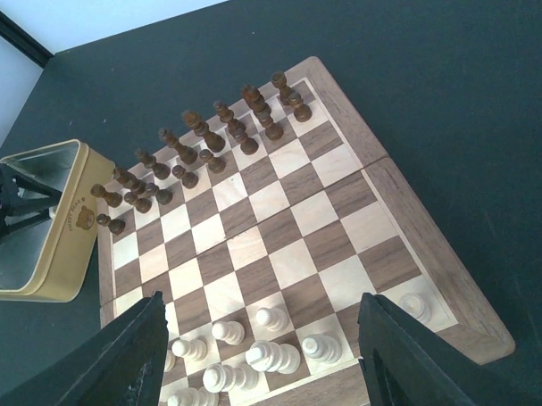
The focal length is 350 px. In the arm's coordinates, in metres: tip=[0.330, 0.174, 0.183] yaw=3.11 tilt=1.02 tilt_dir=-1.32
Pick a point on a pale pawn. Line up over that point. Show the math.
Pale pawn: at (229, 332)
Spot straight below the gripper: (368, 357)
Offset right in the picture ≈ -0.085 m
Offset up in the picture ≈ 0.016 m
Picture right, in the arm's axes = (cos(yaw), sin(yaw)) = (cos(3.11), sin(3.11)) = (-1.000, 0.032)
Picture up, in the arm's axes = (-sin(yaw), cos(yaw)) = (-0.032, -1.000)
Move = offset right * picture right + offset up * picture up = -0.085 * (-1.000, 0.032) + 0.016 * (-0.032, -1.000) = (0.084, -0.019) m
New position = tip + move = (0.330, 0.174) + (0.084, -0.019) = (0.414, 0.155) m
Length of the move = sqrt(0.084^2 + (-0.019)^2) = 0.086 m
Already lined up (within 0.02 m)? 0.086 >= 0.02, so no
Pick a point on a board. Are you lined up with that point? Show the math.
Board: at (311, 222)
Spot straight below the gripper: (368, 357)
Offset right in the picture ≈ -0.025 m
Offset up in the picture ≈ 0.094 m
Picture right, in the arm's axes = (cos(yaw), sin(yaw)) = (cos(3.11), sin(3.11)) = (-1.000, 0.032)
Picture up, in the arm's axes = (-sin(yaw), cos(yaw)) = (-0.032, -1.000)
Move = offset right * picture right + offset up * picture up = -0.025 * (-1.000, 0.032) + 0.094 * (-0.032, -1.000) = (0.022, -0.095) m
New position = tip + move = (0.330, 0.174) + (0.022, -0.095) = (0.352, 0.079) m
Length of the move = sqrt(0.022^2 + (-0.095)^2) = 0.098 m
Lined up (within 0.02 m)? 0.098 >= 0.02, so no
